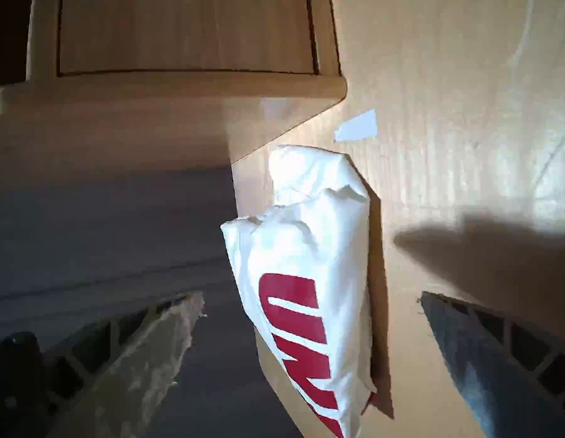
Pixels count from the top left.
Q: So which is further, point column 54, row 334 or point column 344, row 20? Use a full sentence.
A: When point column 54, row 334 and point column 344, row 20 are compared by camera distance, the farther is point column 54, row 334.
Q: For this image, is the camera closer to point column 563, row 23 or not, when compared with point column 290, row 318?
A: Yes.
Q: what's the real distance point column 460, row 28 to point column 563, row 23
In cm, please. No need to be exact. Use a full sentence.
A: The direct distance between point column 460, row 28 and point column 563, row 23 works out to 4 cm.
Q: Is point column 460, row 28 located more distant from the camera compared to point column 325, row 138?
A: No.
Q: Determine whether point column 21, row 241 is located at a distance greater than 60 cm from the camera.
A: Yes.
